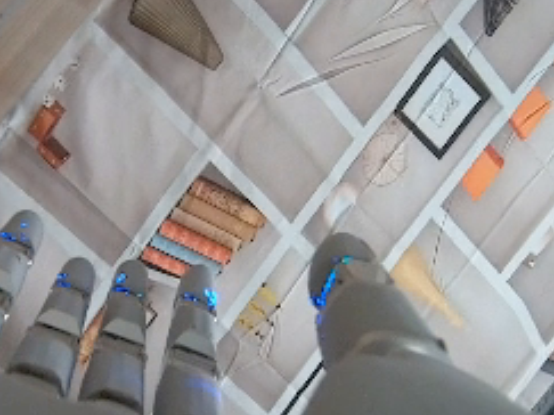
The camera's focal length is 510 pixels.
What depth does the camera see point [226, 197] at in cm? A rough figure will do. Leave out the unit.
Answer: 67
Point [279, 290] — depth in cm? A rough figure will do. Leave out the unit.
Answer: 71
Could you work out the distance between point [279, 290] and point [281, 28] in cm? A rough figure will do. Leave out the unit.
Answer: 31
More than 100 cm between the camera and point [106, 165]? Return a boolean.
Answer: false
